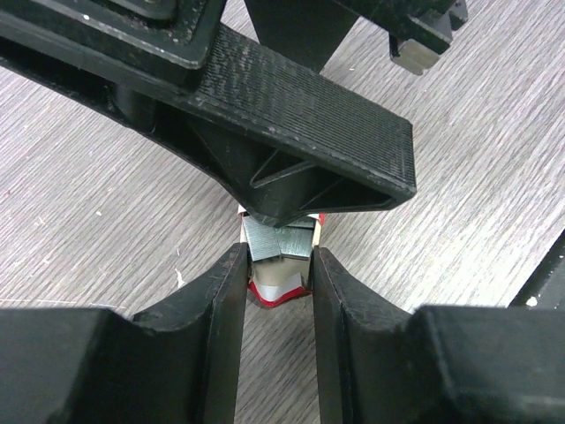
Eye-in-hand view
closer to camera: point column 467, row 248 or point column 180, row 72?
point column 180, row 72
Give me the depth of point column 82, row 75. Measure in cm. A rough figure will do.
7cm
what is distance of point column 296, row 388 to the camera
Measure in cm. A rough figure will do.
14cm
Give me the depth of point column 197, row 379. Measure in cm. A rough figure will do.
7cm
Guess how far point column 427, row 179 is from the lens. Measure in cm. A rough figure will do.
16cm
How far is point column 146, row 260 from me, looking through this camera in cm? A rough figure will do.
17cm
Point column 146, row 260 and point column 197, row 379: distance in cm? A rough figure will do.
11cm
